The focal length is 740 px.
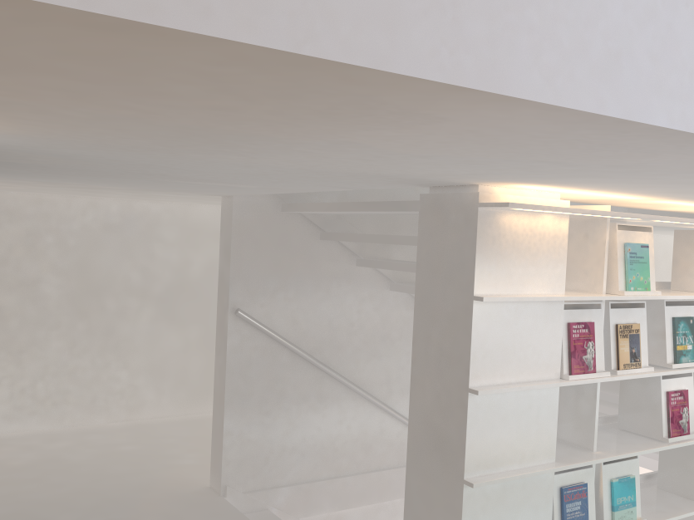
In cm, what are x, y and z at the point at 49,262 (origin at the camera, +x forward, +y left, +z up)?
(577, 229, -2)

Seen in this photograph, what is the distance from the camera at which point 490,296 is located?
2.61m

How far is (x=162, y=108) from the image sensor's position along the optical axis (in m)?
1.28

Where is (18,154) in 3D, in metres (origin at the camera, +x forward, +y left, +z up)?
(2.34, 1.02, 0.33)

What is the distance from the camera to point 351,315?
494 centimetres

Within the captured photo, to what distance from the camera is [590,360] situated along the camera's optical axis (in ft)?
9.55

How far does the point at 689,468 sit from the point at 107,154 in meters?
2.95

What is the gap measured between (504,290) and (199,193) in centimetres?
234

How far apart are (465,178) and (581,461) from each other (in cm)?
130

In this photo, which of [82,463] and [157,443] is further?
[157,443]

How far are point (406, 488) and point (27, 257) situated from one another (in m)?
3.96

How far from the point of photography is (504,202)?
8.67 ft

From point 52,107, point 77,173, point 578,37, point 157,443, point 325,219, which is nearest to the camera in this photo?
point 578,37

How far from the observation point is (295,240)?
469cm

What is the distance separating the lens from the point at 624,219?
3040mm

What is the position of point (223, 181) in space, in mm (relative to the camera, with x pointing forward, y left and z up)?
(3168, 527, 335)

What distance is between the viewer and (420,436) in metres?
2.83

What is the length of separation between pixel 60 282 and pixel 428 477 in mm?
4008

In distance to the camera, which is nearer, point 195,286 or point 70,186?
point 70,186

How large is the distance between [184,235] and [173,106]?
5.18m

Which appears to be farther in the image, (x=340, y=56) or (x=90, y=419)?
(x=90, y=419)

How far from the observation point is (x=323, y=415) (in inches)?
192

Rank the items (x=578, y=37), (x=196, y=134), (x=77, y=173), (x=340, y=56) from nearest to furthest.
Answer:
(x=340, y=56) → (x=578, y=37) → (x=196, y=134) → (x=77, y=173)
